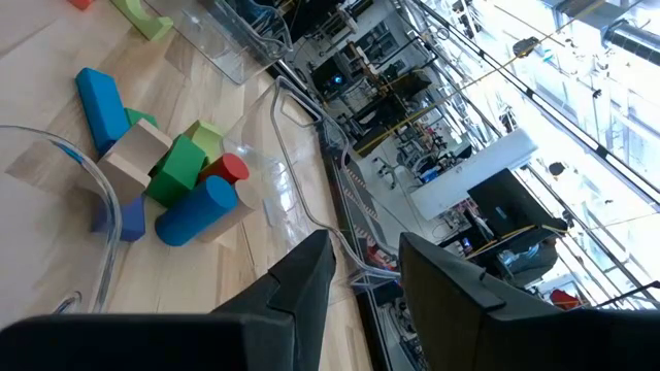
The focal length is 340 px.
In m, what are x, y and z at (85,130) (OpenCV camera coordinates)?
(-0.195, -0.044, 0.254)

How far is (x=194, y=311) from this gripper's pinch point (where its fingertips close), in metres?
0.198

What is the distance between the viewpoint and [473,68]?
4.429m

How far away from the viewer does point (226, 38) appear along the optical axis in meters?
0.513

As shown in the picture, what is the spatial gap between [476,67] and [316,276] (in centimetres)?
499.8

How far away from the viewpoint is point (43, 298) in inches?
6.92

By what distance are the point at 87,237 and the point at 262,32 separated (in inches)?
18.83

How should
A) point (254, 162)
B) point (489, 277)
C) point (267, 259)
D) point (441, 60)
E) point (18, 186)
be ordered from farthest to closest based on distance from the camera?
point (441, 60)
point (254, 162)
point (267, 259)
point (18, 186)
point (489, 277)

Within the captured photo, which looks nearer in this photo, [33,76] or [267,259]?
[33,76]

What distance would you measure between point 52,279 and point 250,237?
18.7 cm

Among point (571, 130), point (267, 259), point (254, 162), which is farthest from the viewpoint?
point (571, 130)

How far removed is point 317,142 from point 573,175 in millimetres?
4237

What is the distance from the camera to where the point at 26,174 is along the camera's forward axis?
0.663 feet

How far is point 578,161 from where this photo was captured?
3.875 meters

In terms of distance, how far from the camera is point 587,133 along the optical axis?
12.410 ft

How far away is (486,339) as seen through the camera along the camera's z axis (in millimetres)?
60

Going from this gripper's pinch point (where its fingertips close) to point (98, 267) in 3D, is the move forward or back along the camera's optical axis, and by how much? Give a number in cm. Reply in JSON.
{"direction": "forward", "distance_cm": 9.9}

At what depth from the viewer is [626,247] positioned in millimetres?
3449

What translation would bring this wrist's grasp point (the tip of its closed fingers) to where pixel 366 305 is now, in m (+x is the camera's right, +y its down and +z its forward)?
(0.033, 0.150, 0.364)

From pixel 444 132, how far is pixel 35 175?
15.244 feet

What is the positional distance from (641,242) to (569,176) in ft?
3.128

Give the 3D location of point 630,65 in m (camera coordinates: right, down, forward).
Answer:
(2.763, -1.149, 3.088)

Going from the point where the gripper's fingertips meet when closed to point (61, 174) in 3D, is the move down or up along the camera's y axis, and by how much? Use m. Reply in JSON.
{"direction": "up", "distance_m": 0.027}

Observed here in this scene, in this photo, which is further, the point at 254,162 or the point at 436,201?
the point at 436,201

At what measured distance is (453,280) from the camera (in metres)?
0.071

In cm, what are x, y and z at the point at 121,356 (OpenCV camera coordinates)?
(-2.3, 1.8, 3.5)

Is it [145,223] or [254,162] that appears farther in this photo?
[254,162]
